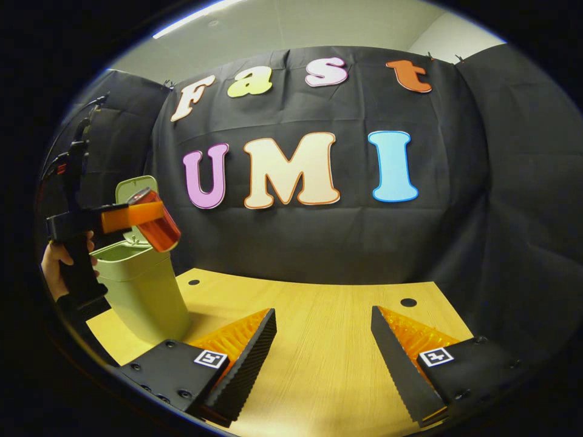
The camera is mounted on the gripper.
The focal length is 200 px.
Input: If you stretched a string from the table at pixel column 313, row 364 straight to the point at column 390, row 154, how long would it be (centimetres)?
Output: Approximately 78.8 cm.
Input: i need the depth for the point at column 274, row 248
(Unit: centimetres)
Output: It's about 76.8 cm away.
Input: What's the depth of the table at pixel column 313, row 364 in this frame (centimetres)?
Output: 32.0 cm from the camera.
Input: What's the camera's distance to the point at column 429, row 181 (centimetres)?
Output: Roughly 57.1 cm.
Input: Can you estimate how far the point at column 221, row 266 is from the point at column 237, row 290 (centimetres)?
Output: Roughly 20.8 cm in a straight line.
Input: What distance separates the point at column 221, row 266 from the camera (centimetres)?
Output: 85.8 cm.
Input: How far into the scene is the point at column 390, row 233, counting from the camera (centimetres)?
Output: 63.5 cm from the camera.
